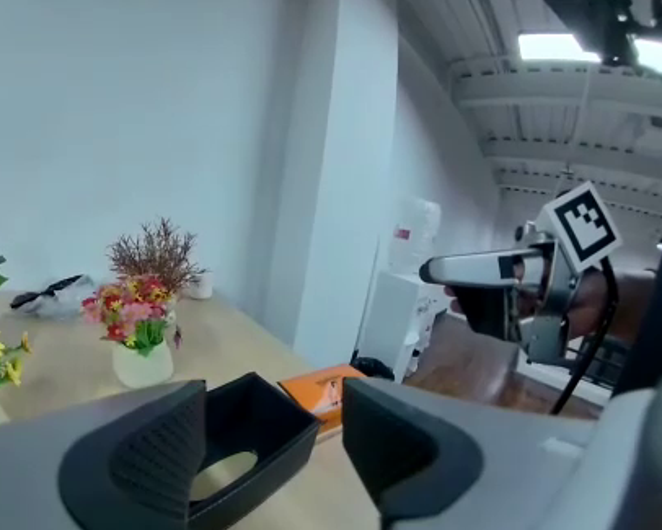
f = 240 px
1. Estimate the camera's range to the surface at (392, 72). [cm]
130.2 centimeters
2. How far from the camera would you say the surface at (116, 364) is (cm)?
31.4 centimeters
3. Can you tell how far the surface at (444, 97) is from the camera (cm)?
251.7 centimeters
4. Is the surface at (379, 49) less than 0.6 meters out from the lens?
No
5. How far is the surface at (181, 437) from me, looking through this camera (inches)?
2.4 inches
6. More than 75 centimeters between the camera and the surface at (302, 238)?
Yes
